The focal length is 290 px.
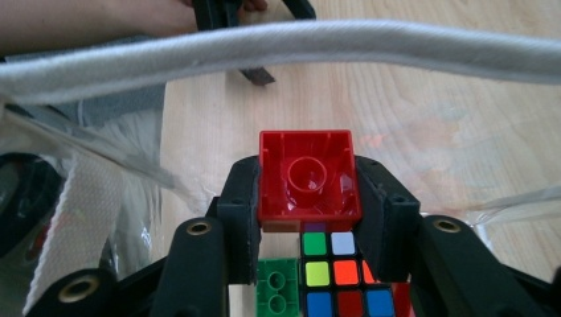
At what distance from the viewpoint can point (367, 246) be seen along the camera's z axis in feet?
0.28

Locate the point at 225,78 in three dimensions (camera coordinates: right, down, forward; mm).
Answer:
(-57, -87, 305)

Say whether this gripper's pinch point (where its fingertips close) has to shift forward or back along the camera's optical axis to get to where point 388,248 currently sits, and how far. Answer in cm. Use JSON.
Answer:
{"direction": "back", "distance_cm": 3.6}

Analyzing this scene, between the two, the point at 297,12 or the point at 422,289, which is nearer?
the point at 422,289

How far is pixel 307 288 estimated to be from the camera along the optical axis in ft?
0.59

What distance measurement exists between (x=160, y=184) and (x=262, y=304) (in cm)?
14.2

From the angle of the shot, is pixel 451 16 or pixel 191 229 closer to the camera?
pixel 191 229

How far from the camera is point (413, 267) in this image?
2.95 inches

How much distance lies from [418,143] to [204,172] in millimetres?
205

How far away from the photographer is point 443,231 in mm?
67

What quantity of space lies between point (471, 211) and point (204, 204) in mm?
235

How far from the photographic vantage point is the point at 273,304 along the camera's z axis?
0.679 ft

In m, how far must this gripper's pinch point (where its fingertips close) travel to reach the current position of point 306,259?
0.09

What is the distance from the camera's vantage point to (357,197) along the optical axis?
91 millimetres

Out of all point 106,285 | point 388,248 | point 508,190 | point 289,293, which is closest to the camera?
point 106,285

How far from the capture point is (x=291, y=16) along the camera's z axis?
1.090 feet

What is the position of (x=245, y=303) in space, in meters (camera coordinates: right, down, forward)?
(-0.027, 0.114, 0.228)

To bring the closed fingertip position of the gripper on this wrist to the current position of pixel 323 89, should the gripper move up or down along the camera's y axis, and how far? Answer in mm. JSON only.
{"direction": "up", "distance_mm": 82}

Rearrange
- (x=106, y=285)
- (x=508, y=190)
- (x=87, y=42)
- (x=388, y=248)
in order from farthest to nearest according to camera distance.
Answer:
(x=87, y=42) > (x=508, y=190) > (x=388, y=248) > (x=106, y=285)

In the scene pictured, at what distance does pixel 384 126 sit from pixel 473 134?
0.277ft

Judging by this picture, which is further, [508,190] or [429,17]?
[429,17]

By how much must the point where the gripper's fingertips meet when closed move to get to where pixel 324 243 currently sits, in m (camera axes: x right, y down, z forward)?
(0.021, 0.047, 0.076)

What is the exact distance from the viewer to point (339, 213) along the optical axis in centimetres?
9.5

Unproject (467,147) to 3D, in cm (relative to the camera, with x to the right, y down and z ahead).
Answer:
(17.9, -1.2, 27.0)

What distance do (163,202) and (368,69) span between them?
0.806 feet

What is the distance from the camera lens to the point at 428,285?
0.07 metres
